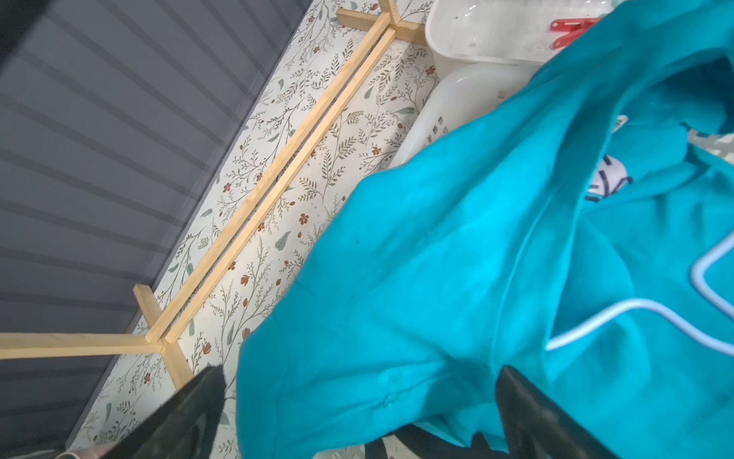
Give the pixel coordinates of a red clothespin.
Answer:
(571,31)

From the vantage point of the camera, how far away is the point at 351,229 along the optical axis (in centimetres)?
19.3

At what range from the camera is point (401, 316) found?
13.0 cm

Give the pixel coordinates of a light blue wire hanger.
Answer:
[649, 305]

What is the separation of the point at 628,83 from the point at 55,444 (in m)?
0.85

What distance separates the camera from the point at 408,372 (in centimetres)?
12.5

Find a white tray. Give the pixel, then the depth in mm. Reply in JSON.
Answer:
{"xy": [497, 20], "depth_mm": 373}

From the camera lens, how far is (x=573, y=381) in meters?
0.12

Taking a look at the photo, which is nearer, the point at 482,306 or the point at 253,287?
the point at 482,306

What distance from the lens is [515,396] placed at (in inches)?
3.39

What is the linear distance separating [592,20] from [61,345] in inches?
27.29

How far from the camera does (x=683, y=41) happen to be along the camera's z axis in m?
0.14

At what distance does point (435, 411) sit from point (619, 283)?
0.310ft

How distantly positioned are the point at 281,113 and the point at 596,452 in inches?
21.70

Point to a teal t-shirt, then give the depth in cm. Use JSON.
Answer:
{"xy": [453, 254], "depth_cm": 13.3}

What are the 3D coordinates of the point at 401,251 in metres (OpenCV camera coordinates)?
(0.019, 0.011, 0.155)

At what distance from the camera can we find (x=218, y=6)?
0.47 m

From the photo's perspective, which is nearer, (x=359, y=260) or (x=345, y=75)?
(x=359, y=260)

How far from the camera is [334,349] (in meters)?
0.14

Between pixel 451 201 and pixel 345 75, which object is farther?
pixel 345 75

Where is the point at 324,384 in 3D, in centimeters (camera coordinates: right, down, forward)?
(-2.1, 7.0, 13.6)
